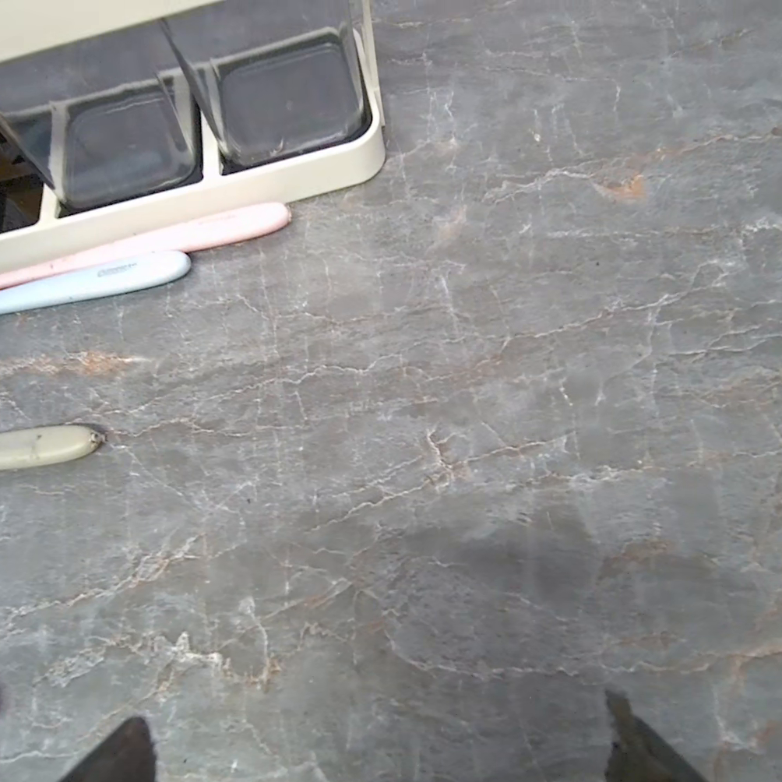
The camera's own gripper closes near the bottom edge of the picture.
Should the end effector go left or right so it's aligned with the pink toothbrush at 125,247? Left.
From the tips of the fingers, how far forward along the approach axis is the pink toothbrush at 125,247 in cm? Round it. 19 cm.
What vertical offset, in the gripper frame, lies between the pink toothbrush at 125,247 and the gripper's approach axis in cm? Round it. 6 cm up.
